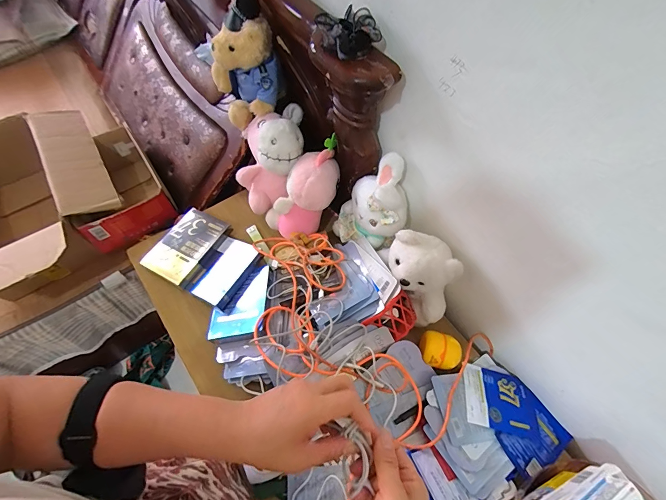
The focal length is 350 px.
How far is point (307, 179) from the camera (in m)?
0.71
